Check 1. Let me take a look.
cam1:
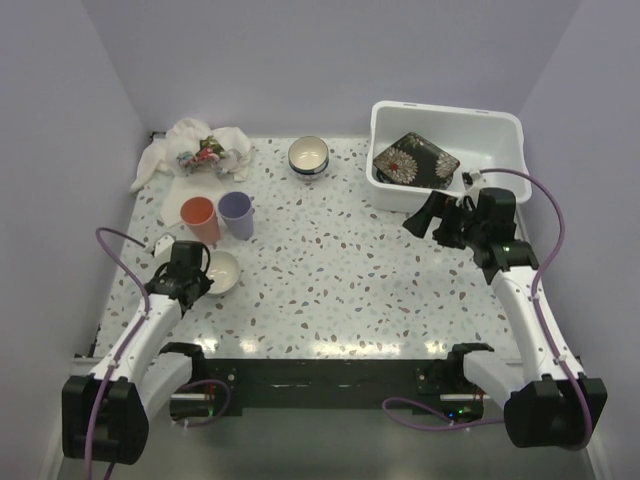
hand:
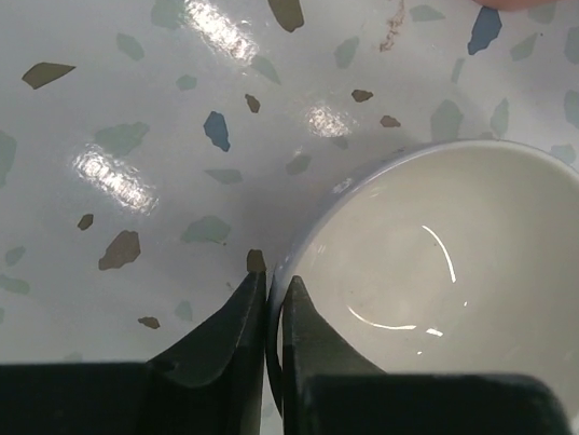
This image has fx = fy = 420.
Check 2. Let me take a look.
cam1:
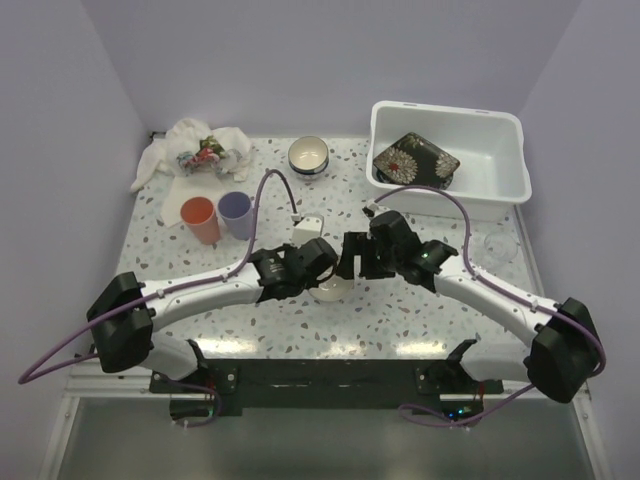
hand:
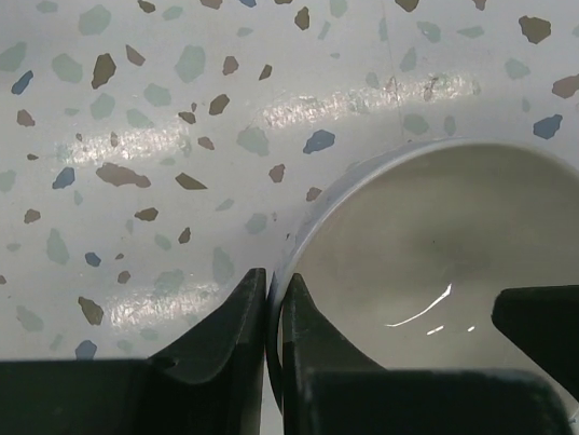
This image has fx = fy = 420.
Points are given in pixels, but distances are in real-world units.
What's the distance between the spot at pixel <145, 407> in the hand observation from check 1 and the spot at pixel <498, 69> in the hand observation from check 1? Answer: Estimated: 0.192 m.
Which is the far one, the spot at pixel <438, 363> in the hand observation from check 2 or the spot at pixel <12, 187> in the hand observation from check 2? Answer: That's the spot at pixel <12, 187> in the hand observation from check 2.
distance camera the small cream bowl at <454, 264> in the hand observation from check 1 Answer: I'd say 0.181 m.
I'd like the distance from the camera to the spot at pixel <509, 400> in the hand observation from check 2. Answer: Close to 0.032 m.
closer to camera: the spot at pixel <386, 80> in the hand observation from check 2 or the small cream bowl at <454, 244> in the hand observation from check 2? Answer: I'd say the small cream bowl at <454, 244> in the hand observation from check 2.
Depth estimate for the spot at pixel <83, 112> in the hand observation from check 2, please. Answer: Approximately 0.239 m.
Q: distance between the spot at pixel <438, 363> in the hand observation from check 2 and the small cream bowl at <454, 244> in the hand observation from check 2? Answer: I'd say 0.049 m.
